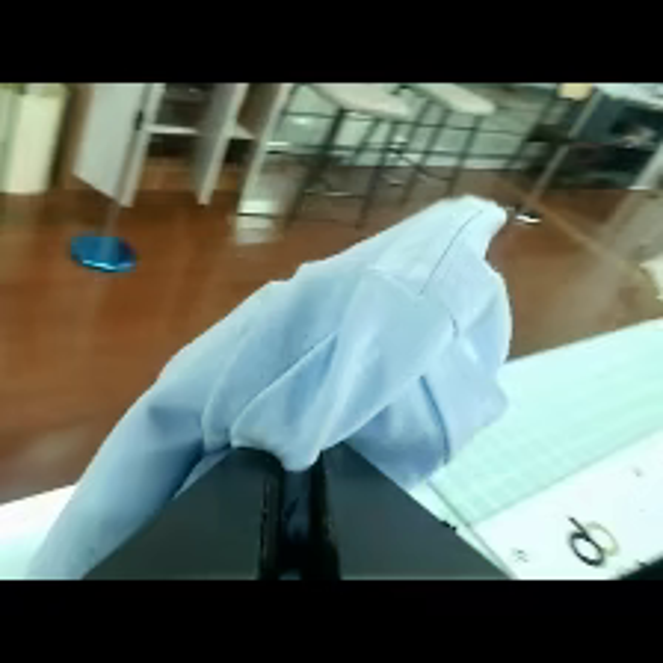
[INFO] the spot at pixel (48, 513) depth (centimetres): 79.0
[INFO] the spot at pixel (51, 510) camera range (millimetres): 794
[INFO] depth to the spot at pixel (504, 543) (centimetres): 101.4
